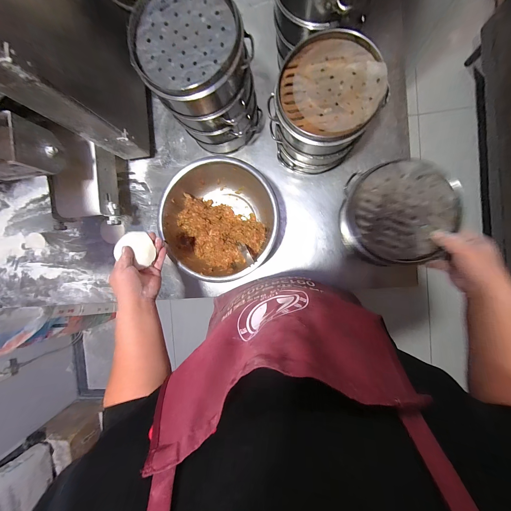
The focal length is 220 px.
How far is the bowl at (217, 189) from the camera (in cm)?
57.2
